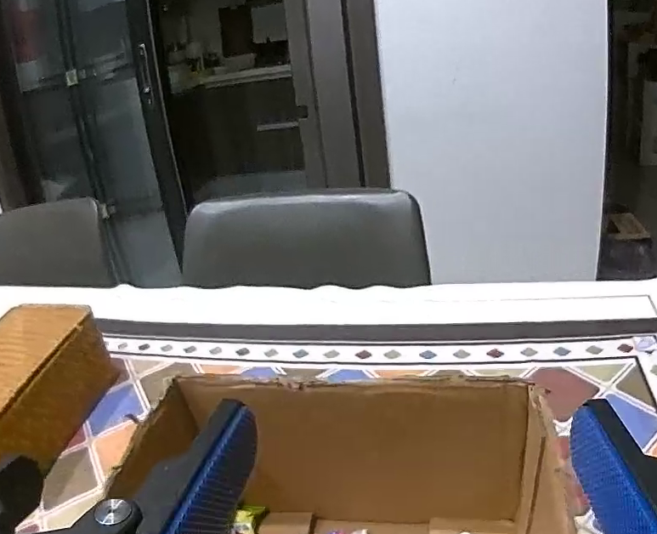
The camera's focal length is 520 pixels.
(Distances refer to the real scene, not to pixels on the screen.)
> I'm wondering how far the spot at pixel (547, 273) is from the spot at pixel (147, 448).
1.35 m
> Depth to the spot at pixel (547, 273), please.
1.42 m
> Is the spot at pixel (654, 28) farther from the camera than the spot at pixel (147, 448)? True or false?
true
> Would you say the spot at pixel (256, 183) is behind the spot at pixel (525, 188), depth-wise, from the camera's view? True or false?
true
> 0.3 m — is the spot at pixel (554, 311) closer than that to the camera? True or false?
false
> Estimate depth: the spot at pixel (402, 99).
1.29 m
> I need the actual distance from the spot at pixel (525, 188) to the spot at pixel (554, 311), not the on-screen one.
0.83 m
